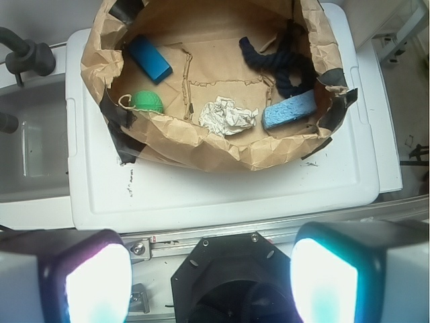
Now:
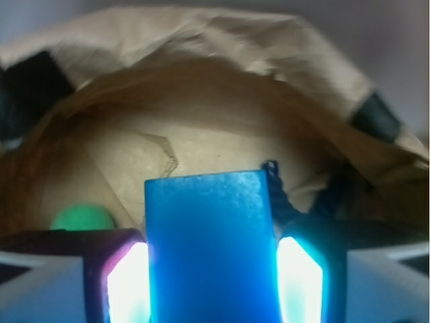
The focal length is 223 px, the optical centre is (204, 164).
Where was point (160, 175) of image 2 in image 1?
[185, 63]
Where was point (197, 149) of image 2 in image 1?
[200, 45]
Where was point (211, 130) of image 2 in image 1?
[205, 33]
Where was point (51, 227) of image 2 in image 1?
[133, 106]
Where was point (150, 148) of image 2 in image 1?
[174, 52]
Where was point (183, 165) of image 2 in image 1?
[195, 56]
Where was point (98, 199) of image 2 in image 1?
[154, 85]
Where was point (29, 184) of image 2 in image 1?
[116, 87]
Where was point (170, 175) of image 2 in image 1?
[189, 63]
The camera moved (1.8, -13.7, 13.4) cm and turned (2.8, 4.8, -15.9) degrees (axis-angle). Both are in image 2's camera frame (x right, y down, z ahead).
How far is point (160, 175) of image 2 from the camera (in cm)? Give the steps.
In image 1: (185, 63)
Lens distortion: small
Without the rotation = (185, 63) rotated by (-2.8, -4.8, 15.9) degrees = (193, 71)
Parallax in y = 71 - 175 = -104 px
Pixels from centre = 71 - 164 = -93 px
Depth = (focal length · move down - pixels from centre · move ahead) / parallax = (223 · (-13.7) - (-93) · 13.4) / (-104) = (-3055.1 - (-1246.2)) / (-104) = -1808.9 / (-104) = 17.4 cm
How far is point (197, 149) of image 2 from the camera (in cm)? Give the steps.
In image 1: (200, 45)
Lens distortion: small
Without the rotation = (200, 45) rotated by (-2.8, -4.8, 15.9) degrees = (212, 59)
Parallax in y = 59 - 149 = -90 px
Pixels from centre = 59 - 164 = -105 px
Depth = (focal length · move down - pixels from centre · move ahead) / parallax = (223 · (-13.7) - (-105) · 13.4) / (-90) = (-3055.1 - (-1407)) / (-90) = -1648.1 / (-90) = 18.3 cm
